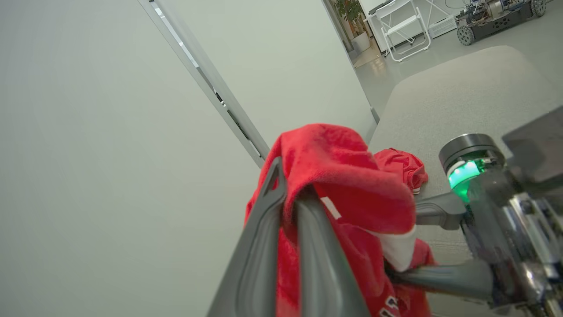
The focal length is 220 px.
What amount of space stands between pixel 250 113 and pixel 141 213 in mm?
407

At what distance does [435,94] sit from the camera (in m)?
0.72

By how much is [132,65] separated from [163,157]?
8.53 inches

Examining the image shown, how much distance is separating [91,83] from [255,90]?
426 mm

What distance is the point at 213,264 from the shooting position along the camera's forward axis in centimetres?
54.9

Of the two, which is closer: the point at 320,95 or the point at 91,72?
the point at 91,72

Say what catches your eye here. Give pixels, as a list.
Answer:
- wheeled rig (497, 17)
- plant (349, 9)
- white chair (402, 30)

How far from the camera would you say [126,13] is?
0.47 meters

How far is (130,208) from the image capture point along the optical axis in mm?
440

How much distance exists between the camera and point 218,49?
0.64 metres

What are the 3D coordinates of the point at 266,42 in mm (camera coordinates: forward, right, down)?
(764, -53, -448)

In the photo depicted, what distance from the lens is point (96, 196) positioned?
402 millimetres

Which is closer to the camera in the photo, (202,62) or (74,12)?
(74,12)

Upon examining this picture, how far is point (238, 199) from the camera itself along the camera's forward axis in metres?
0.63

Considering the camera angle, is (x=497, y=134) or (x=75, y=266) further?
(x=497, y=134)

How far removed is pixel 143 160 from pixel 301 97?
61.5 cm

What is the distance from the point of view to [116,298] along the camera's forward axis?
0.40 metres

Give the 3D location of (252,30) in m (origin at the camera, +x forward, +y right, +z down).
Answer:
(0.726, -0.098, -0.472)
